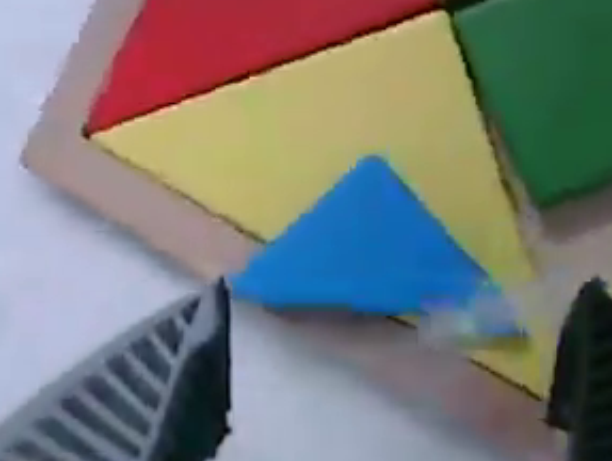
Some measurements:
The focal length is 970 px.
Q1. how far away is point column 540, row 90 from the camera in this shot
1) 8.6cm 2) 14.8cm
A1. 2

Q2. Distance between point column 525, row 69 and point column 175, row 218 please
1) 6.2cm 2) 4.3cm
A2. 1

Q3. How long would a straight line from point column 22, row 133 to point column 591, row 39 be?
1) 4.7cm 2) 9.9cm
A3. 2

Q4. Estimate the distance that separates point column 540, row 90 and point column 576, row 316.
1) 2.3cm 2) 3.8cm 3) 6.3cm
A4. 2

